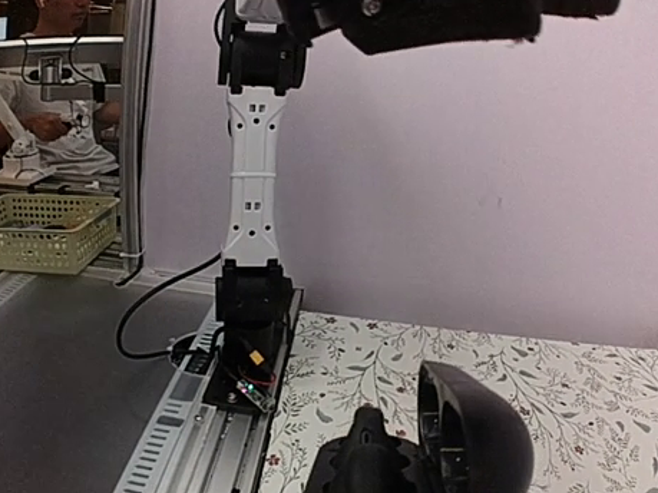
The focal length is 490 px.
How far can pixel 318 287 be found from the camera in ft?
2.650

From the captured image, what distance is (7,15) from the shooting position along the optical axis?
11.081ft

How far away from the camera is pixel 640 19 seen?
23.51 inches

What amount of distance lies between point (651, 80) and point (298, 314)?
26.80 inches

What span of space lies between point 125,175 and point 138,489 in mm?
501

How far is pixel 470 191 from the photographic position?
0.732m

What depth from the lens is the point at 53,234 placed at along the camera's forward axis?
749mm

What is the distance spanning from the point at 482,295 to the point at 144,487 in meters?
0.601

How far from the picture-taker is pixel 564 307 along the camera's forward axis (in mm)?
789

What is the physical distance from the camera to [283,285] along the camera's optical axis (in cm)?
54.6

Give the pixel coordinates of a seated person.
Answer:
(32, 92)

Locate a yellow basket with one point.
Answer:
(33, 231)

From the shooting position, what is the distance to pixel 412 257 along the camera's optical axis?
77.7 cm

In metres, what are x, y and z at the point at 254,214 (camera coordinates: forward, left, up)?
(0.515, 0.079, 0.034)

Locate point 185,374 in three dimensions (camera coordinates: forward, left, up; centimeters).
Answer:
(57.2, 17.8, -15.6)

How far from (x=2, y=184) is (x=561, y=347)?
1340 millimetres

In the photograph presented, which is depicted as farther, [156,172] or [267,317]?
[156,172]

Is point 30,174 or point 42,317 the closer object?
point 42,317

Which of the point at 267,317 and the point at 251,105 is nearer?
the point at 251,105
